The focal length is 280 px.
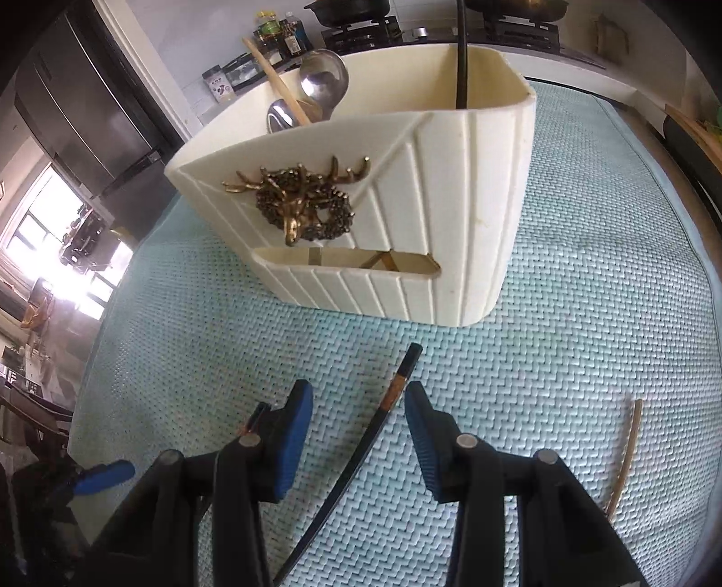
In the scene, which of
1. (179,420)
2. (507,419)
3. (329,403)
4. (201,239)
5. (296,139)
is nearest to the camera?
(296,139)

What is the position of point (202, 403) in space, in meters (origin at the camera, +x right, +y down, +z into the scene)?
(-0.125, 0.084, 0.181)

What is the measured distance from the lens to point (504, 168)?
0.258 ft

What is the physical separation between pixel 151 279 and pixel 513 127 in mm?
400

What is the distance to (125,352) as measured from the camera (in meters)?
0.245

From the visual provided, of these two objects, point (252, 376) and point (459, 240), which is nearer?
point (459, 240)

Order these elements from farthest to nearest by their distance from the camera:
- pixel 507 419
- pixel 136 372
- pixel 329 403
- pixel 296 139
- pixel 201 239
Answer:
pixel 201 239, pixel 136 372, pixel 329 403, pixel 507 419, pixel 296 139

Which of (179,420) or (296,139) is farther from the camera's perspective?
(179,420)

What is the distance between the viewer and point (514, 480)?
6.0 centimetres

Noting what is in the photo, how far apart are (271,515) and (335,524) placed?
1.69 inches

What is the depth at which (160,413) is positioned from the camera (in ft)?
0.616

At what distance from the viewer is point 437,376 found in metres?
0.150

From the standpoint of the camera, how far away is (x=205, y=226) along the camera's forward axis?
1.014ft

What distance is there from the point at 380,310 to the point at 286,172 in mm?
101

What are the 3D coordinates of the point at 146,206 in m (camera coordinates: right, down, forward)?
(-0.934, -0.402, 0.912)

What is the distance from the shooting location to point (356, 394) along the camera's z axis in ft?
0.513

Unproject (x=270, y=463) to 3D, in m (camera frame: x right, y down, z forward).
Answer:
(-0.026, 0.049, 0.067)

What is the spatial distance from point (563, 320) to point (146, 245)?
0.525m

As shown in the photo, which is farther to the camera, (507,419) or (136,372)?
(136,372)

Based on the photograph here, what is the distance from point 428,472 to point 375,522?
0.080 meters

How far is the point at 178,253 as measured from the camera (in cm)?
30.0

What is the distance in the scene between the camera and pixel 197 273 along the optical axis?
264mm

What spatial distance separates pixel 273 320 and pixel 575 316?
21.4cm
